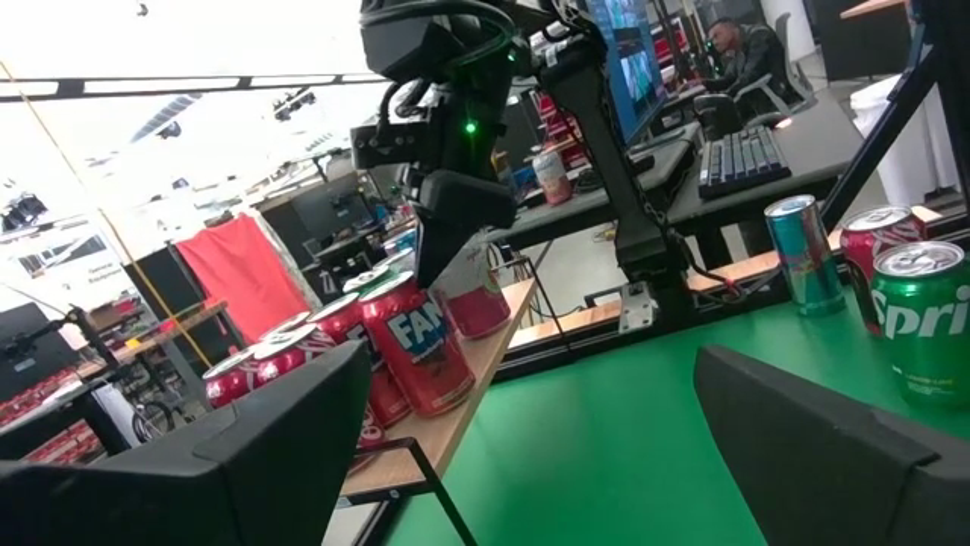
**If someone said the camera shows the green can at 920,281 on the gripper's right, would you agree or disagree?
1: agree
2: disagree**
1: agree

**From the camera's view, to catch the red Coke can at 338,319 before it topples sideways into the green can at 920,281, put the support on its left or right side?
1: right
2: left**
1: right

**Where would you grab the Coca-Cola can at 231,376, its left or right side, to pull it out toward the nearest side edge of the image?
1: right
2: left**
2: left

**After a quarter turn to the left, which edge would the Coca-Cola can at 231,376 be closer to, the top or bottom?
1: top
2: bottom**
2: bottom

